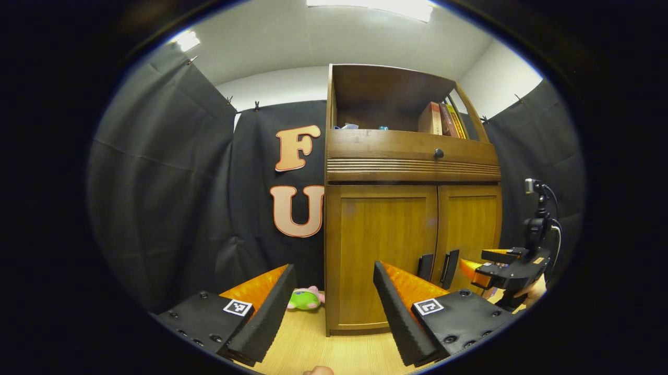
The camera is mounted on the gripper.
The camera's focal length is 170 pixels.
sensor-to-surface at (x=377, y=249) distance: 365 millimetres
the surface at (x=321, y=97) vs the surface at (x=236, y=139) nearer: The surface at (x=236, y=139)
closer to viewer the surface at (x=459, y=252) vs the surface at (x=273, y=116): The surface at (x=459, y=252)
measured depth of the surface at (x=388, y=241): 366 millimetres
